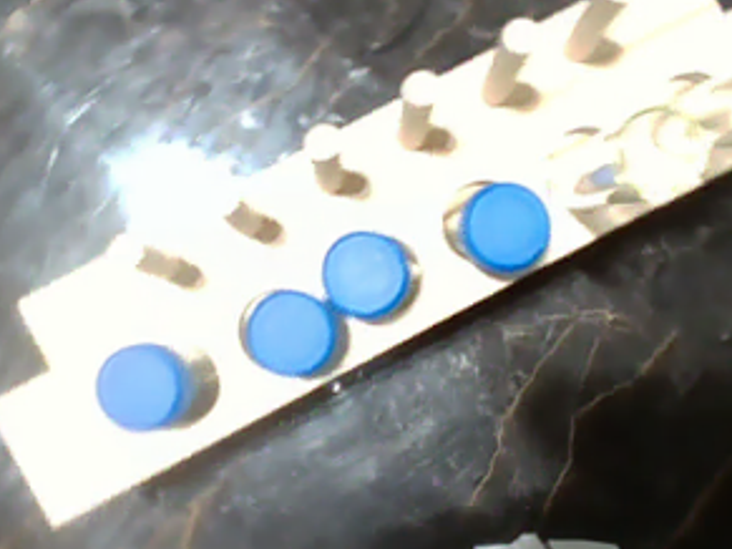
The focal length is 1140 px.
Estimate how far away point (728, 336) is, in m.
0.376
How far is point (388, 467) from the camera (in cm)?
37.5
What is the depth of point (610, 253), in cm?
37.5
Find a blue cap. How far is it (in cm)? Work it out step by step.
Location: (290, 331)
Endpoints: (272, 371), (308, 299)
Size in pixels = √((308 − 272)² + (371 − 299)²) = 80 px
Physical size ≈ 2.0 cm
Depth = focal length × physical size ÷ size in pixels = 1140 × 2.0 ÷ 80 = 28.5 cm
